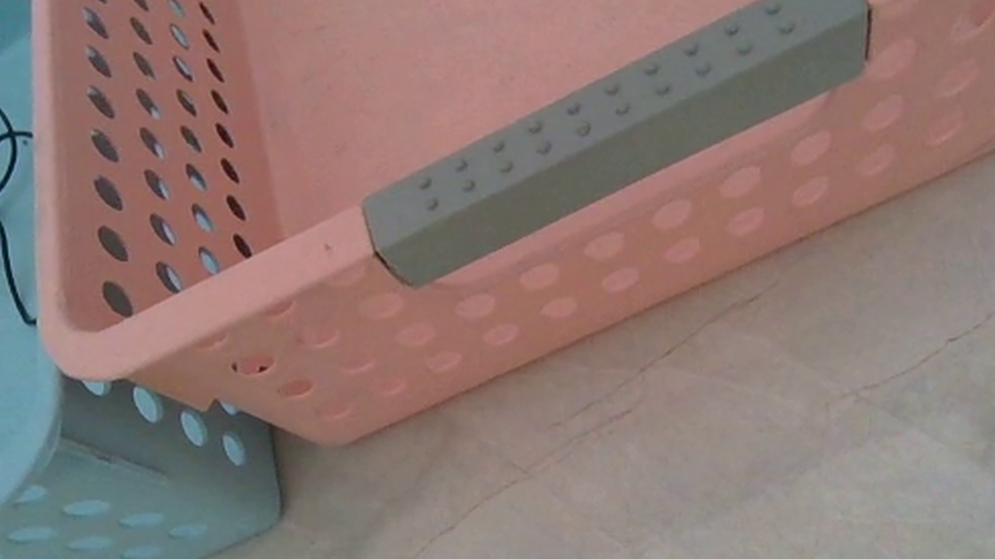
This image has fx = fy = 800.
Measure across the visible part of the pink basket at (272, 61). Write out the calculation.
Physical size ≈ 19.7 cm
Edge pixels: (39, 165), (959, 165)
Size in the image = 959 - 39 = 920 px
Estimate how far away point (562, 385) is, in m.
0.20
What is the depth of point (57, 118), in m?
0.17
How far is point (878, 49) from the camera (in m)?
0.12
